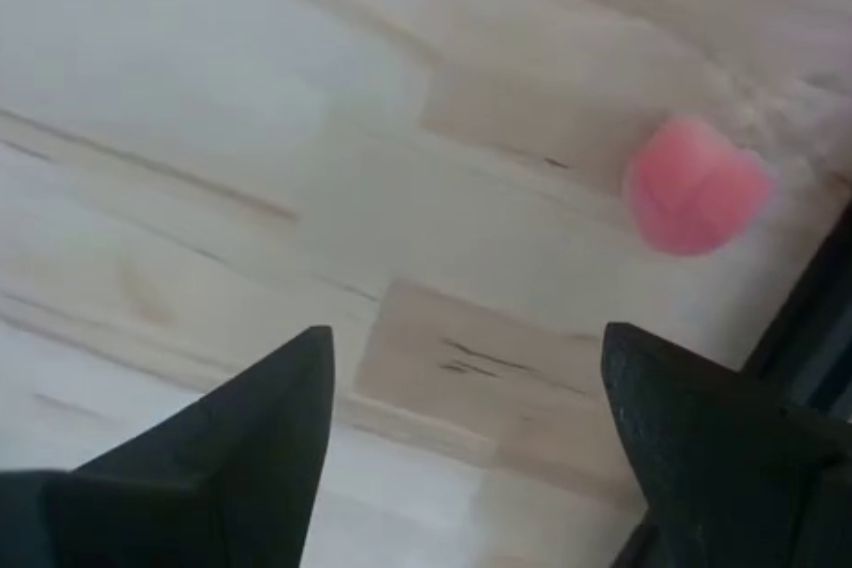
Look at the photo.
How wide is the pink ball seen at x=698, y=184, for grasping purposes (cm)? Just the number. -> 3.2
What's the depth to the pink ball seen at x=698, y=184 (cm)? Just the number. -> 14.7
